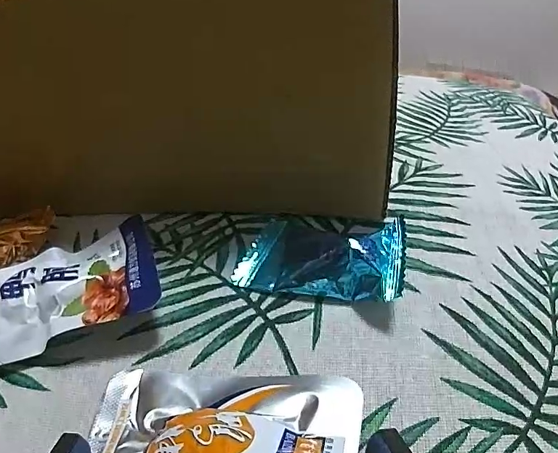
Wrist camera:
Prompt: Determine whether pixel (251, 269) is positioned at a distance of less than 20 inches from the camera.
Options: Yes | No
Response: Yes

Prompt: Which is closer to the camera if you compare pixel (4, 245) and pixel (493, 6)?
Options: pixel (4, 245) | pixel (493, 6)
Response: pixel (4, 245)

Prompt: From where this photo was taken, how far away is pixel (412, 228)?
Options: 14.7 inches | 7.8 inches | 4.2 inches | 27.5 inches
Response: 7.8 inches

Prompt: Which of these is closer to the viewer: pixel (421, 364) or pixel (16, 245)?
Options: pixel (16, 245) | pixel (421, 364)
Response: pixel (421, 364)

Prompt: How far does the camera sit from pixel (119, 223)?
Options: 14.8 inches | 8.3 inches
Response: 8.3 inches

